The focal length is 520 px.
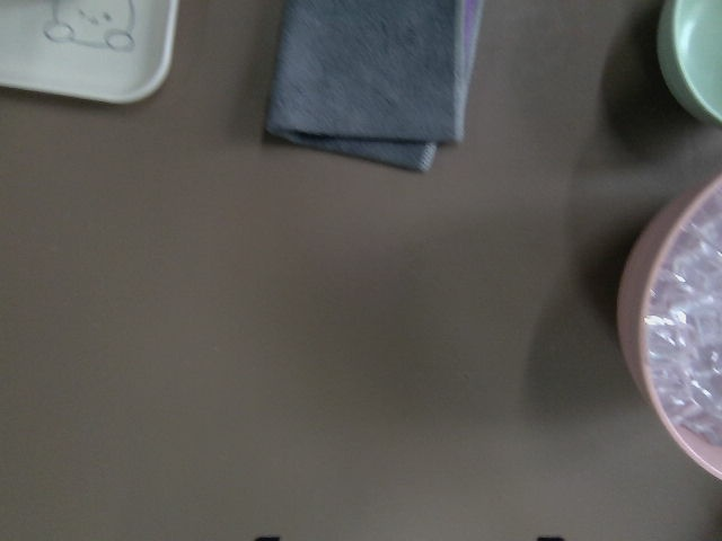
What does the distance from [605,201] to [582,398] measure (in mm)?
141

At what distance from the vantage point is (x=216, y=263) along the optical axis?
368mm

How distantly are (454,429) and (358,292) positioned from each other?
0.122m

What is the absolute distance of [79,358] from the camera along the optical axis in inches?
14.77

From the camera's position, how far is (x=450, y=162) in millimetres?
358

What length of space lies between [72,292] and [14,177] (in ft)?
0.292

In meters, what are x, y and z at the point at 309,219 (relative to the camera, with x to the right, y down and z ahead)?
(-0.037, -0.035, 0.364)

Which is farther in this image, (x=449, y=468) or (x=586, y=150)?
(x=449, y=468)

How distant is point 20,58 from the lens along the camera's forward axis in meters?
0.351

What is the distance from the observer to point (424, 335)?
0.371 meters

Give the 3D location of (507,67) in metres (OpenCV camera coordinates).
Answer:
(0.097, -0.136, 0.351)

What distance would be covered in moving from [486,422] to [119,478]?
273 millimetres

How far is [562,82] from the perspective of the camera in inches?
13.82

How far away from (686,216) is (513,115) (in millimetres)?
127

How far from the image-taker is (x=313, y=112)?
1.134 ft

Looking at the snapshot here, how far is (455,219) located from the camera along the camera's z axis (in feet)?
1.188

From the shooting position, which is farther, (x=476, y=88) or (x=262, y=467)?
(x=262, y=467)

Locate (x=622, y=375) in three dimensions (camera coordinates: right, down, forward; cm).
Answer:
(18.6, 7.7, 37.2)

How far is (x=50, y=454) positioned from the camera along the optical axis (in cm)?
38.3

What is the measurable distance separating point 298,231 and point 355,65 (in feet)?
0.384
